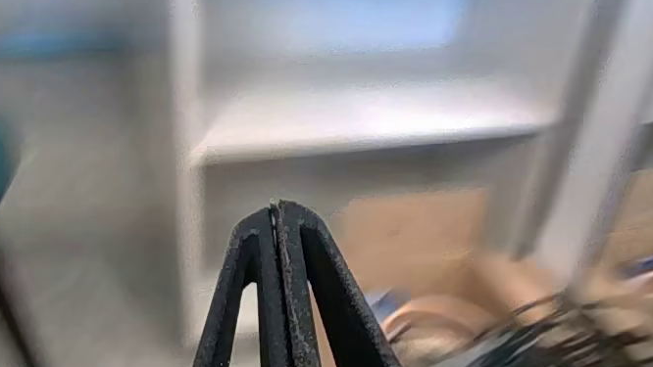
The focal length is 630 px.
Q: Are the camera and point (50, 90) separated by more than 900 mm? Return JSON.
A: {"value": true}
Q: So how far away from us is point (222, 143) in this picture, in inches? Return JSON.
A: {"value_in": 33.3}
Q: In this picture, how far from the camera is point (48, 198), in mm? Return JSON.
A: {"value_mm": 1488}
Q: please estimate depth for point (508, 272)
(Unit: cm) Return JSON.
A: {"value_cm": 105.2}
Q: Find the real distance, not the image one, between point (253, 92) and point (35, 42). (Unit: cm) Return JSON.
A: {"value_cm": 173.6}
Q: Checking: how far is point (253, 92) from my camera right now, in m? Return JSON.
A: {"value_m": 1.002}
